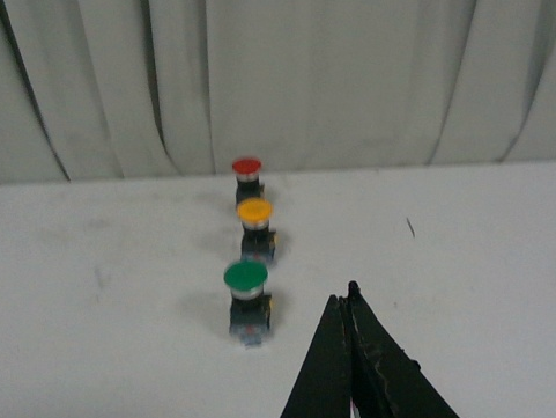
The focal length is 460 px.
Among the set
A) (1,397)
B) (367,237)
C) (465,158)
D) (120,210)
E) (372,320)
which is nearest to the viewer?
(372,320)

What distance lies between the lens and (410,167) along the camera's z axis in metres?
0.714

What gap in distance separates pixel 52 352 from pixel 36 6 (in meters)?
0.414

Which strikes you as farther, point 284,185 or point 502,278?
point 284,185

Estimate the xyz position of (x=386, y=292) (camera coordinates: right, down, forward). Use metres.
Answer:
(0.114, 0.087, 0.482)

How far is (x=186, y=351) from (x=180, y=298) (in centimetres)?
7.4

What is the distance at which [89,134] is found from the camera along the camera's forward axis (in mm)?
667

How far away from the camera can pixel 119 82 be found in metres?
0.610

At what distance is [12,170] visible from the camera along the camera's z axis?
707mm

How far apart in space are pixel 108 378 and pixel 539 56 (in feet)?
2.131

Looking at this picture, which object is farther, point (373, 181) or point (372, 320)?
point (373, 181)

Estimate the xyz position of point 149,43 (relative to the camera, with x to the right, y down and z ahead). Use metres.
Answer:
(-0.168, -0.217, 0.601)

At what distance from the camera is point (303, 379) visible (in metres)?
0.073

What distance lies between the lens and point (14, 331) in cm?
46.0

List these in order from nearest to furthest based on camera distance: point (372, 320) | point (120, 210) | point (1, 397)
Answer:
point (372, 320), point (1, 397), point (120, 210)

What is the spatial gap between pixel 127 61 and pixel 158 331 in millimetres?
350

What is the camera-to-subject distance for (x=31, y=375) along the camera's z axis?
1.359ft

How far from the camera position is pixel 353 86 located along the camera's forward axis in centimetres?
62.3

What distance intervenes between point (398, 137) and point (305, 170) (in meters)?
0.148

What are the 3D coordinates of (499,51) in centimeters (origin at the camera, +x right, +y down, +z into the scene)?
(29.2, -20.7, 59.0)

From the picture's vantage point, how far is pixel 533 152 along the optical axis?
69.8 cm

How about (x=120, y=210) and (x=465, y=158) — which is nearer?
(x=120, y=210)

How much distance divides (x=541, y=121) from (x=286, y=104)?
37.5cm
